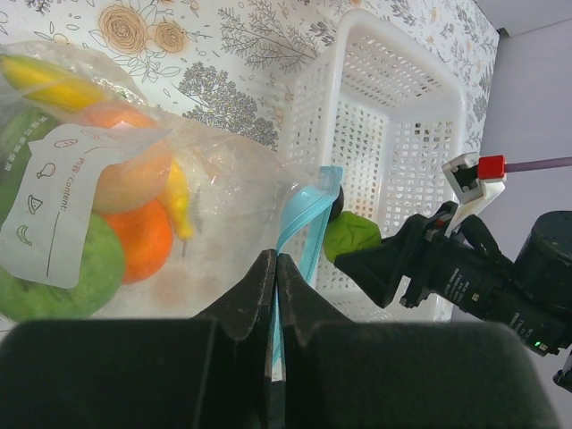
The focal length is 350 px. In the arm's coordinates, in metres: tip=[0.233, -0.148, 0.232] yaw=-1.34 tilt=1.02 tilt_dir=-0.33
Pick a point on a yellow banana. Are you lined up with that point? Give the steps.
Yellow banana: at (63, 89)
Spot straight below the gripper: (149, 230)
Gap right in the image ≈ -0.048 m
Gap up in the image ≈ 0.099 m
Image right, in the arm's axes = (cos(yaw), sin(yaw)) = (cos(-1.34), sin(-1.34)) = (0.229, -0.973)
Image up, in the arm's axes = (-sin(yaw), cos(yaw)) = (0.973, 0.229)
Move = gap right × image right + gap up × image up = -0.048 × (0.229, -0.973) + 0.099 × (0.973, 0.229) = (0.085, 0.069) m
New position = tip + move = (0.233, -0.148) + (0.085, 0.069) = (0.318, -0.079) m
Distance to move = √(0.085² + 0.069²) = 0.109 m
Lined up (within 0.02 m)? 0.109 ≥ 0.02, so no
